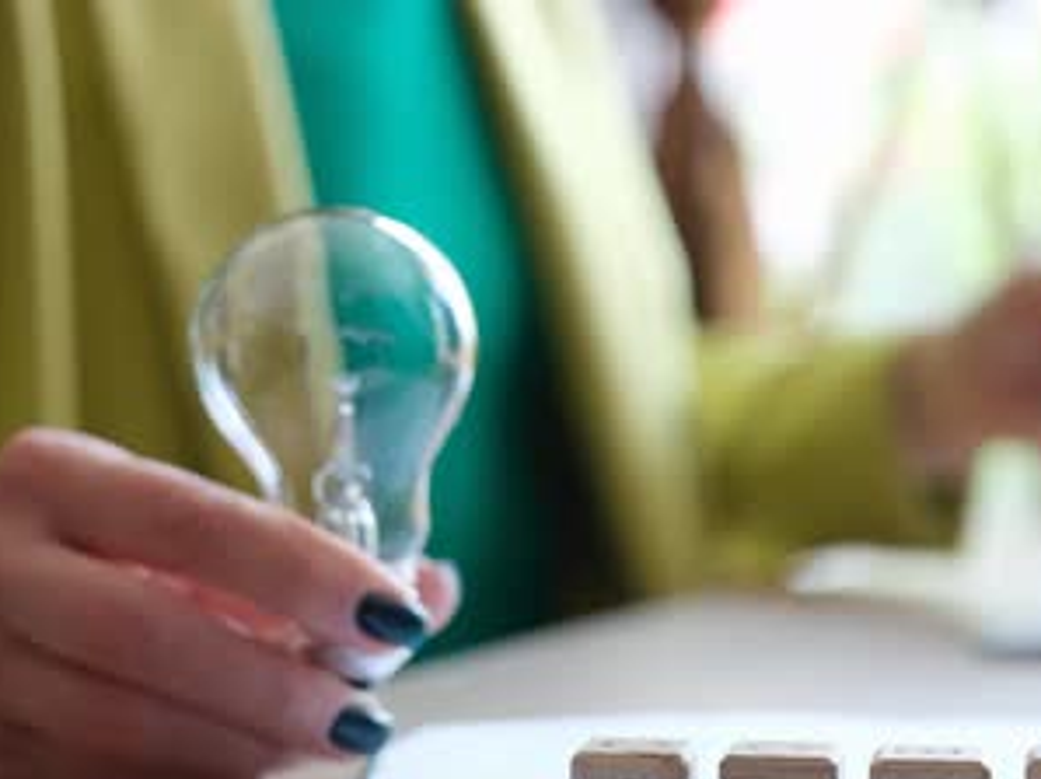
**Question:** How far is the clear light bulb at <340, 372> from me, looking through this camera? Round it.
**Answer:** The camera sees the clear light bulb at <340, 372> at a depth of 70 centimeters.

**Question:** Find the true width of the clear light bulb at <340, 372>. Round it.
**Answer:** A gripper closing on the clear light bulb at <340, 372> needs an opening of about 6 centimeters.

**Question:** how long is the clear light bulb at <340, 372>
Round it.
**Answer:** End to end, the clear light bulb at <340, 372> spans about 10 centimeters.

